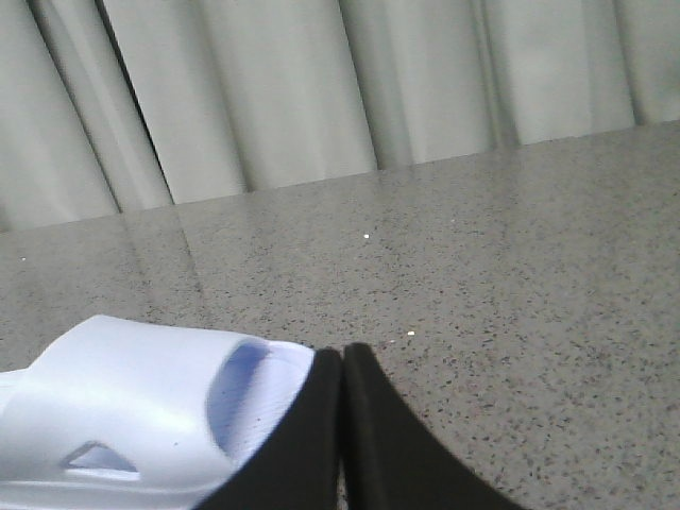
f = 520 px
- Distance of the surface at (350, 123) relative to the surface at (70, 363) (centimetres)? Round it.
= 45
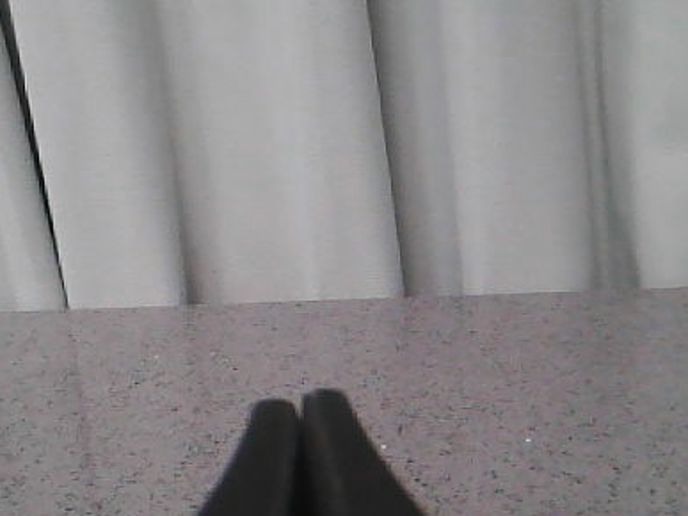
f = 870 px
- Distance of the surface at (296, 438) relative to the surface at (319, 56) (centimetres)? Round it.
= 53
